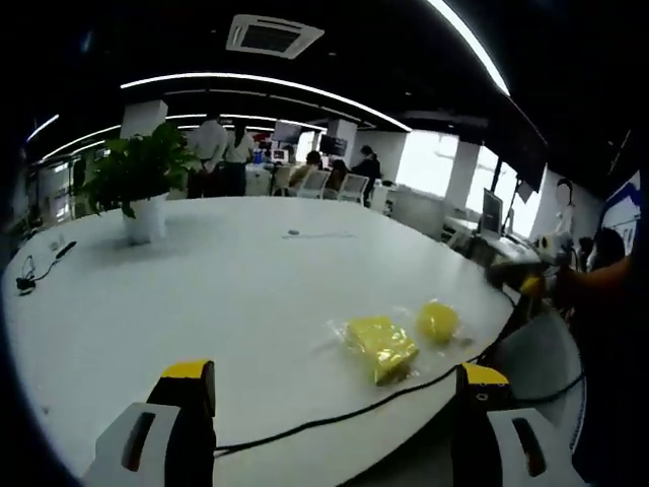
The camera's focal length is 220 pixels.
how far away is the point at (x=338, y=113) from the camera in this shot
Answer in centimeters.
489.7 cm
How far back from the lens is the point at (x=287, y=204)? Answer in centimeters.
99.6 cm
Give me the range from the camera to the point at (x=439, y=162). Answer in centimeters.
444.8 cm
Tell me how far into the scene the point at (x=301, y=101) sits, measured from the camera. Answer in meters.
4.326 m
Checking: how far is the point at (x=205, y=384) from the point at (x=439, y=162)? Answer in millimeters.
5732 mm
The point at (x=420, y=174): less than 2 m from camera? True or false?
false
